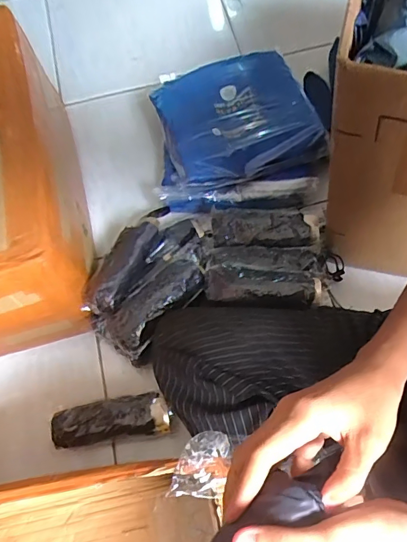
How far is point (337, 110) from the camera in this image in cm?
49.2

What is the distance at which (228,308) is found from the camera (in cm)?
60.6

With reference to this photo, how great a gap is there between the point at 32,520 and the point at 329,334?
50.1 cm

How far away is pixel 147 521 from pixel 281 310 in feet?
1.17

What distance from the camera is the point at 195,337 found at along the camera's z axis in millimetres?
564

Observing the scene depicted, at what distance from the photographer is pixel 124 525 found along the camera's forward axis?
553 mm

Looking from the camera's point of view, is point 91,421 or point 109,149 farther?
point 109,149

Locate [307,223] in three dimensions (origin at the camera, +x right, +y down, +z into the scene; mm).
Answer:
(172, -68, 676)

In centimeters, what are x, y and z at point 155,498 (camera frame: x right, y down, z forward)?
(-6.9, 33.3, 56.8)

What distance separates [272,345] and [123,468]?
233 millimetres

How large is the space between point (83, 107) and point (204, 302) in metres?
0.57

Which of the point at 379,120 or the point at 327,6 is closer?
the point at 379,120

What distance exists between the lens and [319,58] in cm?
99.0

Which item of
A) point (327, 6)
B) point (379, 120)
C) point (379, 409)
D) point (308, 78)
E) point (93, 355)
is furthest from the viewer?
point (327, 6)

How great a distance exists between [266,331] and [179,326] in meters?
0.12

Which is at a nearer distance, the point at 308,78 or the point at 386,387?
the point at 386,387

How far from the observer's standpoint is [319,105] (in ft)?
2.98

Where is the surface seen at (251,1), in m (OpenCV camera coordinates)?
(0.147, -0.634, 1.208)

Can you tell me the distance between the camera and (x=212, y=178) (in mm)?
769

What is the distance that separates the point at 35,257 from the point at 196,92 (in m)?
0.45

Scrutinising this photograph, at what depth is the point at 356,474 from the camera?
21.7cm

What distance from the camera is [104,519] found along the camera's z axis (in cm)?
56.6

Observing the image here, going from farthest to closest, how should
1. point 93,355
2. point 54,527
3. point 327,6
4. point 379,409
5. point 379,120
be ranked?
point 327,6, point 93,355, point 54,527, point 379,120, point 379,409
